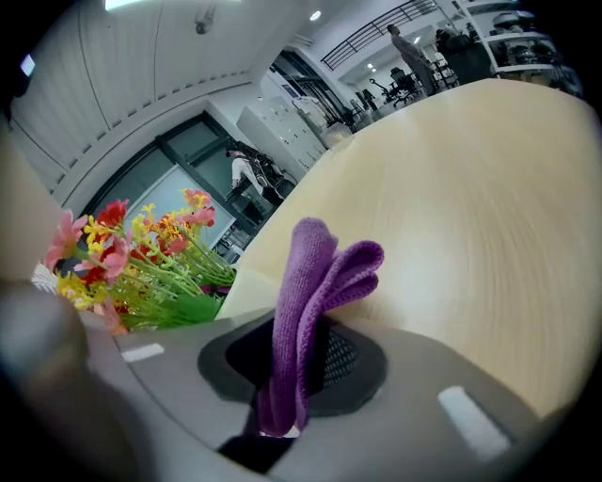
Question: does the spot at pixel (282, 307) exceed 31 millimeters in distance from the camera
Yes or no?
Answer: yes

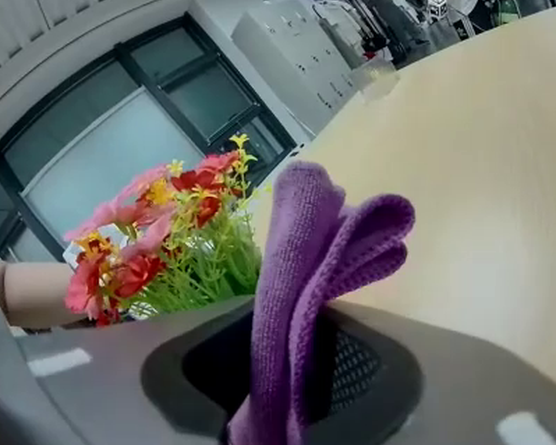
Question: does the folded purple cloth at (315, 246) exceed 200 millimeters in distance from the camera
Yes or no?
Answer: no

